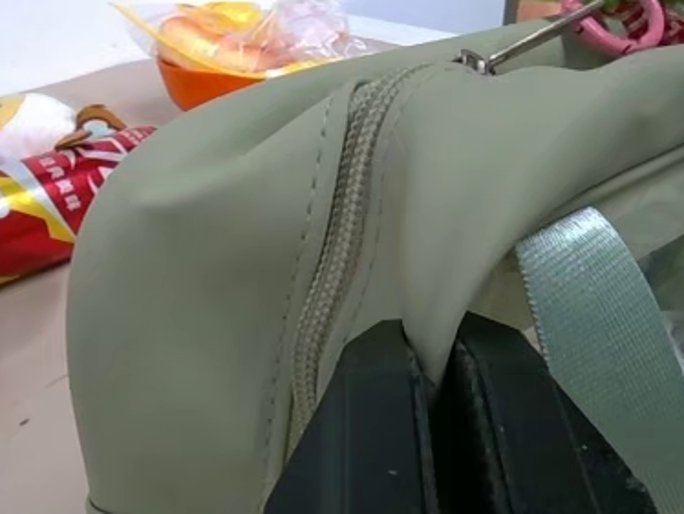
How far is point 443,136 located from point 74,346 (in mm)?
79

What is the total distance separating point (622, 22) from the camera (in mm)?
144

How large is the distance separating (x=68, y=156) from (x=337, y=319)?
1.011 feet

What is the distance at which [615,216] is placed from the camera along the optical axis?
0.358 ft

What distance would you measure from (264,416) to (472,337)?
5.0 centimetres

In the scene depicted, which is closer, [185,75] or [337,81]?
[337,81]

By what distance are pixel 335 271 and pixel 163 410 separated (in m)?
0.045

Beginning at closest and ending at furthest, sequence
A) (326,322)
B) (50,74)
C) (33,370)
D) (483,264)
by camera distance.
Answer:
(483,264), (326,322), (33,370), (50,74)

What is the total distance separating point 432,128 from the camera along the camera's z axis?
4.25 inches

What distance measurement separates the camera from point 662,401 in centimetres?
10.5

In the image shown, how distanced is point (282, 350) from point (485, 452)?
0.183 feet

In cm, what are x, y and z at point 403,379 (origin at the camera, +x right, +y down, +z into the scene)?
(0.6, 1.3, 7.5)

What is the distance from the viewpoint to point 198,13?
0.548 m

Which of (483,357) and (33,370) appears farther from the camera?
(33,370)

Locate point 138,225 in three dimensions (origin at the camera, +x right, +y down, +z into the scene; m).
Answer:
(-0.034, -0.005, 0.122)

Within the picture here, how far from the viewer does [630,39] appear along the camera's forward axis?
141 millimetres

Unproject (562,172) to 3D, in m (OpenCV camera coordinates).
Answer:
(0.030, -0.012, 0.100)

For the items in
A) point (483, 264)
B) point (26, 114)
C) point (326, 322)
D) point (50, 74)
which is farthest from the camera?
point (50, 74)

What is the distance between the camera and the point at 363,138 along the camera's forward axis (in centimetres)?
11.1

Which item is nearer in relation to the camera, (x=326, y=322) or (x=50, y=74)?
(x=326, y=322)

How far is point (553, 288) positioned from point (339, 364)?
35mm

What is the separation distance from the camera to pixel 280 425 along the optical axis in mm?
121

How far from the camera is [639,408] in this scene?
0.342 feet
